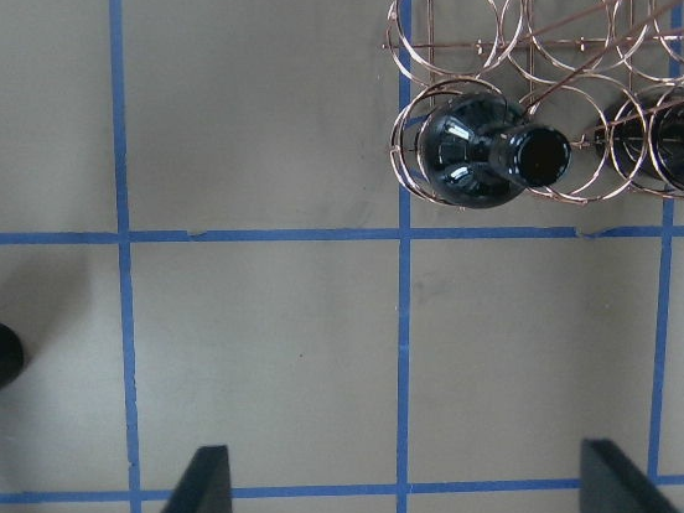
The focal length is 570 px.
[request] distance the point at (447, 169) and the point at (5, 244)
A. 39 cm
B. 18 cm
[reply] A. 39 cm
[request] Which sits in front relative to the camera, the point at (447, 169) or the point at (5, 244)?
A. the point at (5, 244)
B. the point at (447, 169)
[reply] B. the point at (447, 169)
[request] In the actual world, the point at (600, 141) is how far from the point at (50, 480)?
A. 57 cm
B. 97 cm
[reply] A. 57 cm
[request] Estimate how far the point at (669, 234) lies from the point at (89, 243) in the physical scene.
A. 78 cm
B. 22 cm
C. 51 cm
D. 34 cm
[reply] C. 51 cm
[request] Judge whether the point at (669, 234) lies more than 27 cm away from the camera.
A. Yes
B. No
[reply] A. Yes
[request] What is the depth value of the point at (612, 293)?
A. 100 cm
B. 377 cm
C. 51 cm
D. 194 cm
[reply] C. 51 cm
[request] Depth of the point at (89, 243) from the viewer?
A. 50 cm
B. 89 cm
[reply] A. 50 cm
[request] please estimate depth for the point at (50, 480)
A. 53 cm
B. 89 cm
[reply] A. 53 cm
